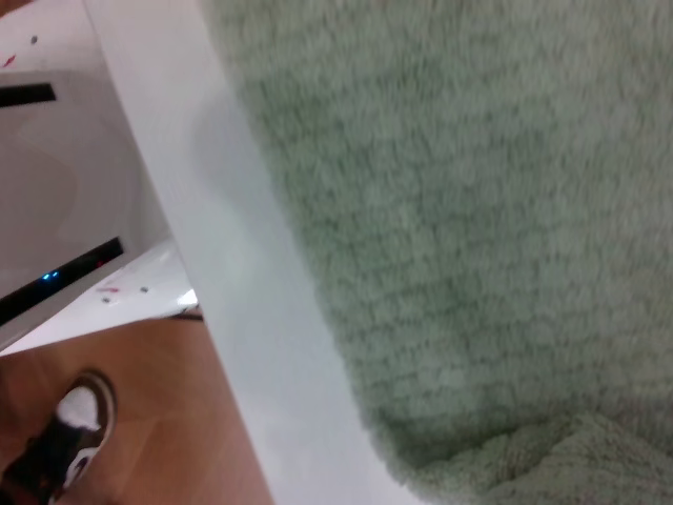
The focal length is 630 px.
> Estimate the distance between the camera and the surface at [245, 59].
6.4in
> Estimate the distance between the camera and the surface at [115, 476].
55.4in
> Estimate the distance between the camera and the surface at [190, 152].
7.0in
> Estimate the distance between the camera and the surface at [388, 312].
6.9in
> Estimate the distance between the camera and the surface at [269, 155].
6.6in
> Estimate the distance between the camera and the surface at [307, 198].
6.7in
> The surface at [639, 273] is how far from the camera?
6.2in
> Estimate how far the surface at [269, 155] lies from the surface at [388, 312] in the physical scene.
2.1in
